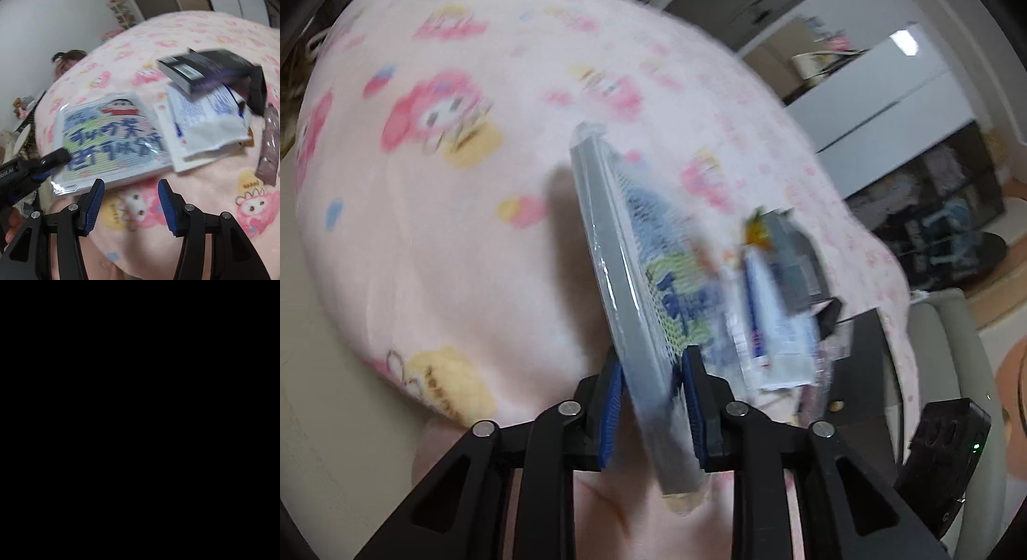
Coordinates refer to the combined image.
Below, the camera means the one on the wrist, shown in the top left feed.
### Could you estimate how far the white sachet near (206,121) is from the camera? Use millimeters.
Roughly 139 mm.

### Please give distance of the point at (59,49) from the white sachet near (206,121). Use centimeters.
197.2 cm or so.

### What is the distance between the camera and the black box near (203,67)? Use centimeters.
It's 16.0 cm away.

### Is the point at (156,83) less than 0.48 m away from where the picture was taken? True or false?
True

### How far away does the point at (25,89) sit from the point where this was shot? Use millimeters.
1104 mm, roughly.

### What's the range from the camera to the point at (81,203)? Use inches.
That's 3.0 in.

